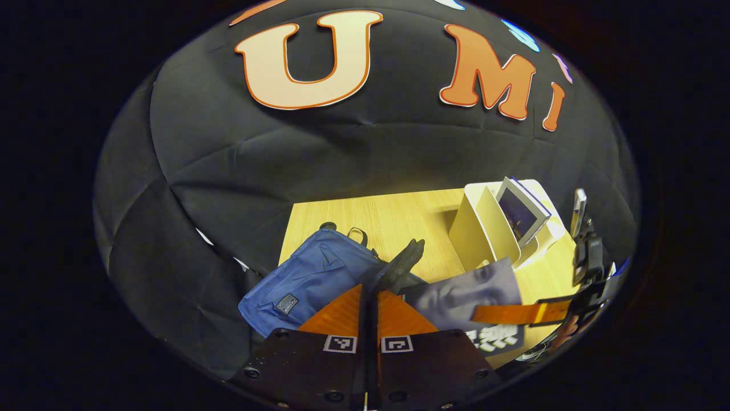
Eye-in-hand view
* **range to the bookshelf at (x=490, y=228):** 0.43m
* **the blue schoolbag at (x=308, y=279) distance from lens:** 0.26m
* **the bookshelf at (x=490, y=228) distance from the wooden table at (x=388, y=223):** 0.33m
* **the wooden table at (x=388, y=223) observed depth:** 0.60m
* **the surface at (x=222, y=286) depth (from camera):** 0.47m
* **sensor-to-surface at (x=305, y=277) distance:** 0.26m
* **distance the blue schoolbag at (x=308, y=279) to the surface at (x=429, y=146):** 0.50m
